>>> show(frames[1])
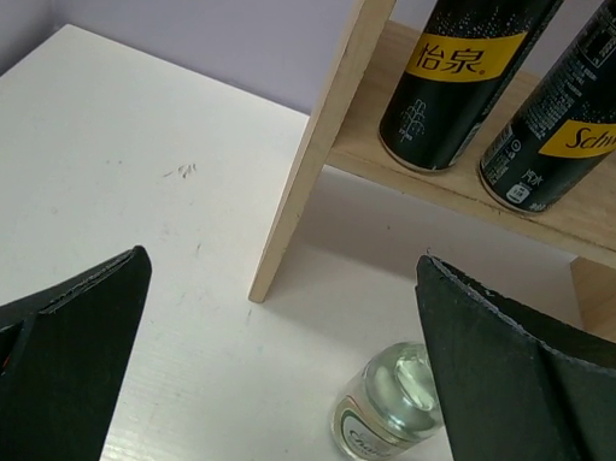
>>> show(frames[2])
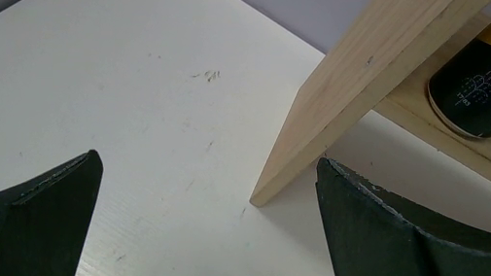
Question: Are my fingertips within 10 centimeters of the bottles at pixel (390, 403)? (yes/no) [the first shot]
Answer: no

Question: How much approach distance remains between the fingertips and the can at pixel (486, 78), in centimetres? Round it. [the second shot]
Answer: 8

